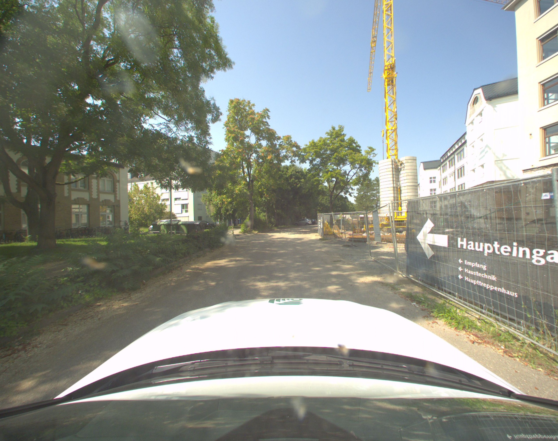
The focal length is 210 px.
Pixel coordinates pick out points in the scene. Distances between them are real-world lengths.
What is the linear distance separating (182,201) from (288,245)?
45.9 m

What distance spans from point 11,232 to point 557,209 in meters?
25.7

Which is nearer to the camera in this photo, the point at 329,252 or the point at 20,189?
the point at 329,252

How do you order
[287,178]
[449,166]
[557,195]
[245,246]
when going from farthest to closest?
[449,166] → [287,178] → [245,246] → [557,195]

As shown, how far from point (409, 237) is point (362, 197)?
7920cm

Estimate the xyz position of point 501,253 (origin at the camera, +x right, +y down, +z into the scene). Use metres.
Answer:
(2.99, 0.47, 2.87)

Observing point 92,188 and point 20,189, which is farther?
point 92,188

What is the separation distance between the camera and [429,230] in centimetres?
433

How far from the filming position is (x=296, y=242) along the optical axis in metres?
14.5

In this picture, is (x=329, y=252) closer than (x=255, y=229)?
Yes

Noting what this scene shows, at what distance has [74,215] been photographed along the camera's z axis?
787 inches

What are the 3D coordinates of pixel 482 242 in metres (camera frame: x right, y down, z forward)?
(2.98, 0.34, 3.12)

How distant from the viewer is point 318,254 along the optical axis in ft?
31.1

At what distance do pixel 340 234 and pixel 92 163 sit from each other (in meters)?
16.4

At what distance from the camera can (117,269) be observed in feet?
13.8

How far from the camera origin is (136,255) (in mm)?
4748

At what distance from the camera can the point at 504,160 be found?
28.0m

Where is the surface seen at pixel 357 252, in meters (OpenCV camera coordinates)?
(3.69, 1.61, 10.36)

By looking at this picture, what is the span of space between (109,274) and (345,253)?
858 centimetres

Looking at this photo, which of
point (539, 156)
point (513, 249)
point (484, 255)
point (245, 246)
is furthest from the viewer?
point (539, 156)

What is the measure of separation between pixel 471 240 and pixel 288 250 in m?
7.95

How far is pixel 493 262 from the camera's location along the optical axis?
2960 millimetres

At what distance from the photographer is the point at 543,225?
2.40 meters
